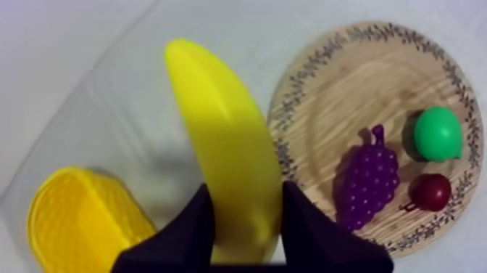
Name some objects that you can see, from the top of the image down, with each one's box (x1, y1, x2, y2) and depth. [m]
- round wooden plate: [269, 23, 483, 258], 0.350 m
- green toy fruit: [414, 107, 462, 162], 0.278 m
- purple toy grapes: [337, 125, 399, 231], 0.297 m
- yellow plastic basket: [27, 167, 155, 273], 0.403 m
- red toy cherry: [404, 174, 451, 211], 0.291 m

